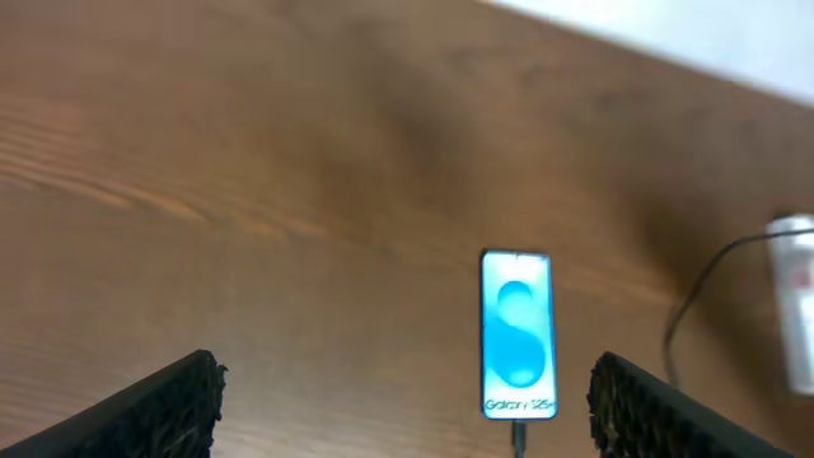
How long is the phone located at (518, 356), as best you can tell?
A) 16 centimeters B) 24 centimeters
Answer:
A
